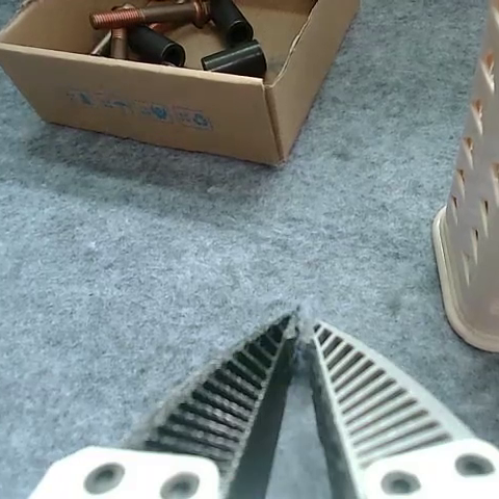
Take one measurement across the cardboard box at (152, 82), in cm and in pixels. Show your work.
Physical span ≈ 16.1 cm
Opposite edges: (14, 82), (321, 82)
Apparent span = 321 − 14 = 307 px
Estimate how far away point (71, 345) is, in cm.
19.7
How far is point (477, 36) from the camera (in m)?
0.285
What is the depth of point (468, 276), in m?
0.168
